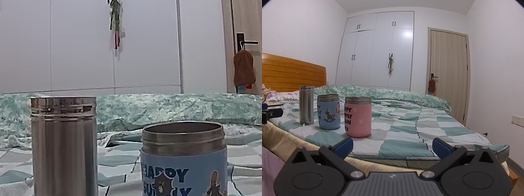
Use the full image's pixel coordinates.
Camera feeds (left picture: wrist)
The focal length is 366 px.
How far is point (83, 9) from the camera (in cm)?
233.5
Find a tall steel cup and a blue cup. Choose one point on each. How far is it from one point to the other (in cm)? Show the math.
Tall steel cup: at (66, 175), depth ≈ 31.0 cm
Blue cup: at (183, 187), depth ≈ 30.4 cm
Difference across the image ≈ 10.1 cm
Depth difference = 31.0 - 30.4 = 0.6 cm
Straight-line distance = √(difference across the image² + depth difference²) = √(10.1² + 0.6²) = 10.1 cm
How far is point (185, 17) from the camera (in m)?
2.31
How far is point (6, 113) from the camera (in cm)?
130.1
